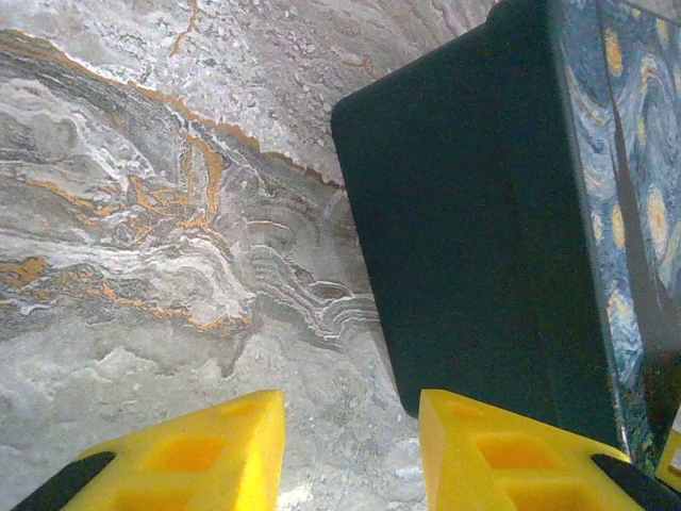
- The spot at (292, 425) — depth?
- Estimated at 12.5 centimeters.
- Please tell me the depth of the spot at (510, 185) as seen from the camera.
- I'd estimate 10.0 centimeters.
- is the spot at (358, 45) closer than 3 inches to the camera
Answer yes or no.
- No
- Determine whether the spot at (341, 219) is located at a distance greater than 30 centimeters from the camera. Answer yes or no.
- No
